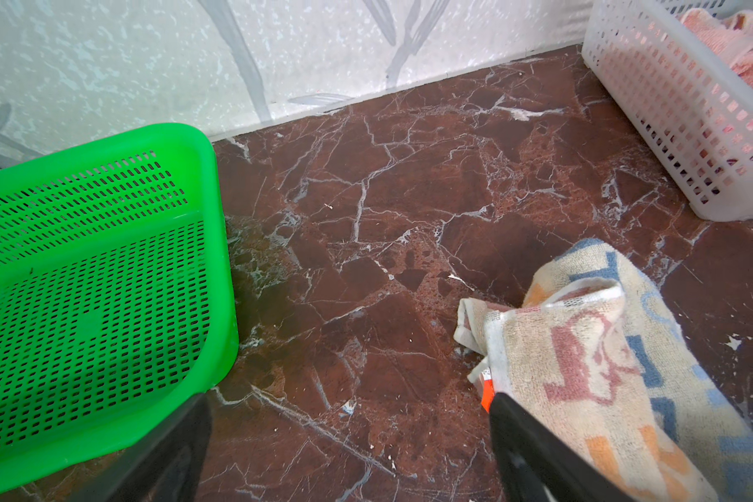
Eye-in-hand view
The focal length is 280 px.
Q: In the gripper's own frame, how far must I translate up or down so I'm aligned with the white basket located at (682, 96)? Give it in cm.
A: up 9.0 cm
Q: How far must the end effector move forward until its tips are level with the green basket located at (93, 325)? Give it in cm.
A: 17.3 cm
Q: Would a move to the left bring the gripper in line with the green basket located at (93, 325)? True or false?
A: true
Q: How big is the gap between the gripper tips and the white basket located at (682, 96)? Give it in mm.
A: 412 mm
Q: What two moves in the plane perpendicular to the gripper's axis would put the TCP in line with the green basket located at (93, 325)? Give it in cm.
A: left 26.7 cm, down 11.1 cm
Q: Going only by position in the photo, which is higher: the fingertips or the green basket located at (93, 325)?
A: the green basket located at (93, 325)
